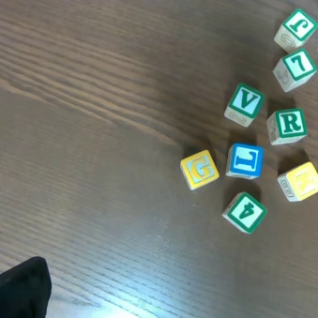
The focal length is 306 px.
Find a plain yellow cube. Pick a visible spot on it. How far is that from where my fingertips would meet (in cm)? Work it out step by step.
Where the fingertips would meet: at (190, 276), depth ≈ 9.5 cm
Plain yellow cube: at (302, 182), depth ≈ 30.6 cm
Forward = object depth − fingertip depth = 30.6 − 9.5 = 21.1 cm
Right of the fingertips ≈ 11.1 cm
Down from the fingertips ≈ -2.0 cm
Total distance = √(forward² + right² + down²) = √(21.1² + 11.1² + (-2.0)²) = 23.9 cm
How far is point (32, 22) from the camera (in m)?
0.348
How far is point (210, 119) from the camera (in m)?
0.342
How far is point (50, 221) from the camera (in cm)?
31.8
